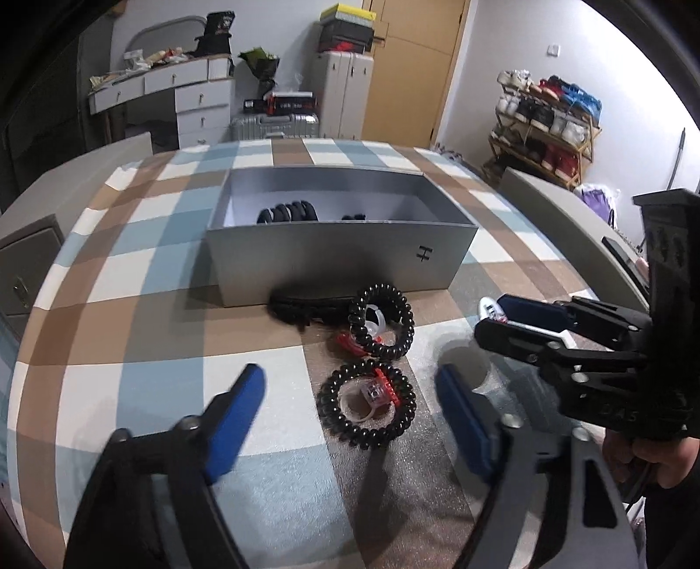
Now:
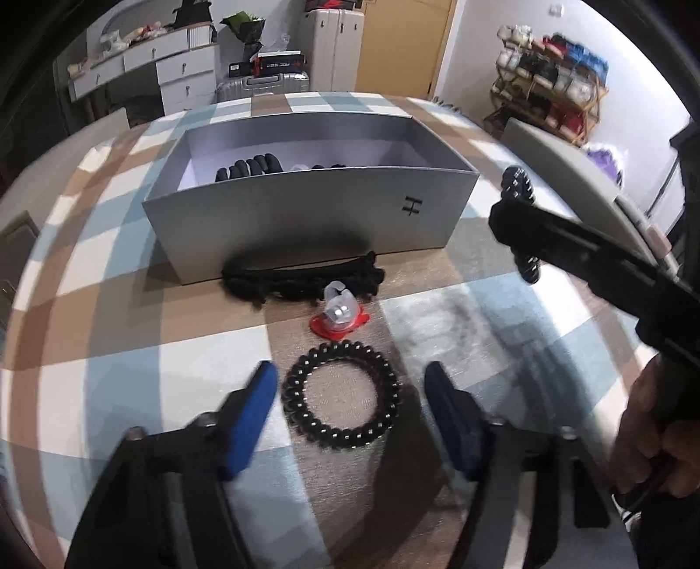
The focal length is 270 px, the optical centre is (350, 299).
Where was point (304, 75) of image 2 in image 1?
[315, 118]
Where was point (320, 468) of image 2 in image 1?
[350, 463]
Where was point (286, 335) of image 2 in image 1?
[322, 354]
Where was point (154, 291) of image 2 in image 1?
[196, 310]
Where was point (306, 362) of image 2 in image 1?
[339, 376]
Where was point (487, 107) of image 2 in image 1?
[486, 152]
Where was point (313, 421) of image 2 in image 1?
[346, 422]
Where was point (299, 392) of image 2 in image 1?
[333, 399]
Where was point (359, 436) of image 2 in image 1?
[384, 433]
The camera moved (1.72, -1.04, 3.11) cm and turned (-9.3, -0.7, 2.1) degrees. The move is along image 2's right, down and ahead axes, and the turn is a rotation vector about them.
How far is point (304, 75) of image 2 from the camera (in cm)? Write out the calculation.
In image 1: (315, 118)
Lens distortion: too large to triangulate
Depth ≈ 97.6 cm
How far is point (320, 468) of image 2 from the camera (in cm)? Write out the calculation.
In image 1: (350, 463)
Lens distortion: too large to triangulate
Depth ≈ 10.0 cm
